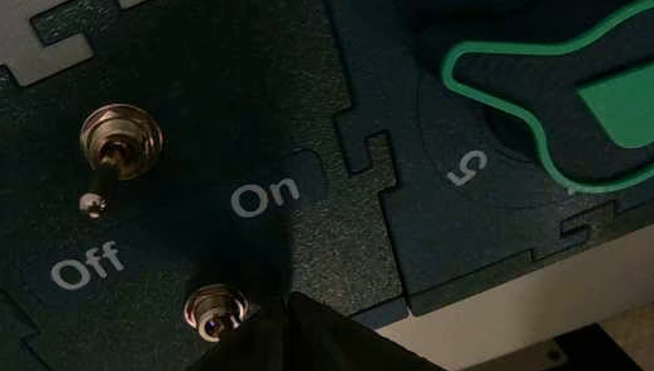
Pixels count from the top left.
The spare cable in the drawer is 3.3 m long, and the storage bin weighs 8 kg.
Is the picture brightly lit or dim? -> Dim, with heavy shadows
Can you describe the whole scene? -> A dark board made of interlocking panels holds two metal toggle switches, with the words On and Off printed near them. A green piece with a curved outline sits on the neighbouring panel, close to a printed number. Dark pointed gripper fingers reach in from the bottom edge.
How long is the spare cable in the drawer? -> 3.3 m
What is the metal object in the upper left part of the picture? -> It is a metal toggle switch with a small lever.
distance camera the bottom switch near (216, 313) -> Approximately 13.7 cm
